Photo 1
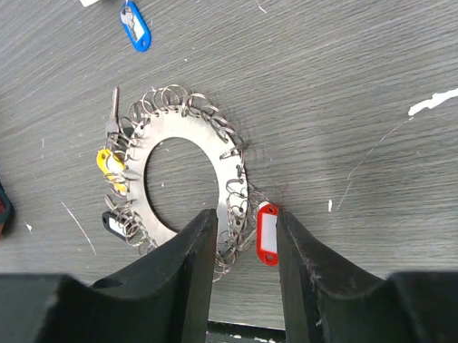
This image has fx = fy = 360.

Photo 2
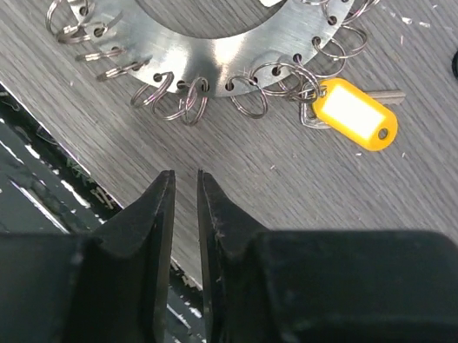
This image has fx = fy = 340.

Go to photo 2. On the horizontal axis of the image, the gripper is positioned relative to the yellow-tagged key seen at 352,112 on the left.
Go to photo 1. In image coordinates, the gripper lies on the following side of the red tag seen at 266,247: left.
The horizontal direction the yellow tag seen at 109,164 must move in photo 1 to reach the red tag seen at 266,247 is right.
